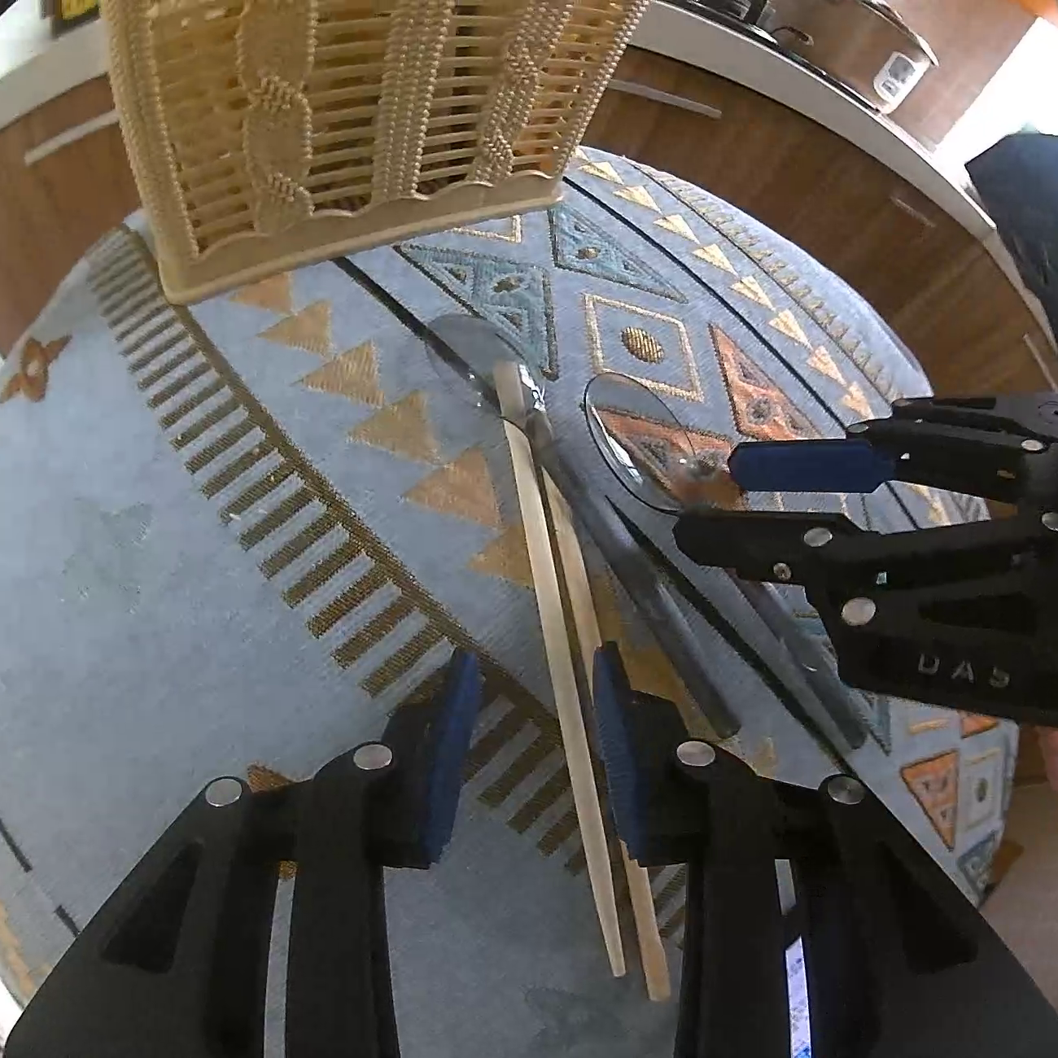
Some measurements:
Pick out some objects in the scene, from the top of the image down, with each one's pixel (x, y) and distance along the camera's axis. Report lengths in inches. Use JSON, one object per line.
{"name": "wooden chopstick", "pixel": [544, 570], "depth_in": 5.6}
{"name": "wooden chopstick", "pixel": [638, 886], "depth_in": 4.7}

